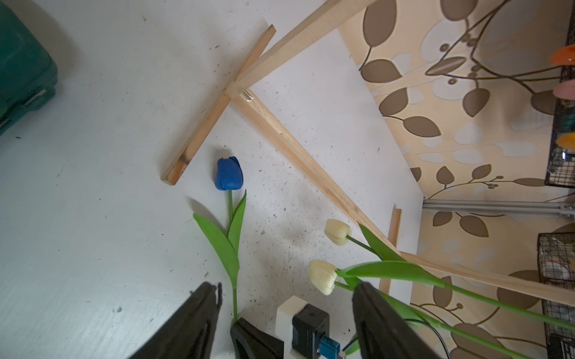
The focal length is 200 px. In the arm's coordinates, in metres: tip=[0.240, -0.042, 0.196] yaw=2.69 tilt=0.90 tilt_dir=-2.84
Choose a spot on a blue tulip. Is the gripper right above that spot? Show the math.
Blue tulip: pixel (229, 173)
Going straight down, the gripper lands at: (176, 237)
Error right in the image ≈ 0.051 m
Error up in the image ≈ 0.073 m
Image right, in the arm's axes = (cos(yaw), sin(yaw)) = (cos(2.69), sin(2.69)) = (-0.900, 0.436)
Image up, in the arm's axes = (-sin(yaw), cos(yaw)) = (-0.436, -0.900)
Move = error right × image right + error up × image up = 0.051 × (-0.900, 0.436) + 0.073 × (-0.436, -0.900) = (-0.078, -0.043) m
Target = tip + move = (0.240, -0.042) + (-0.078, -0.043) = (0.162, -0.085) m
Distance to move = √((-0.078)² + (-0.043)²) = 0.089 m
Lined up (within 0.02 m)? 0.089 ≥ 0.02, so no
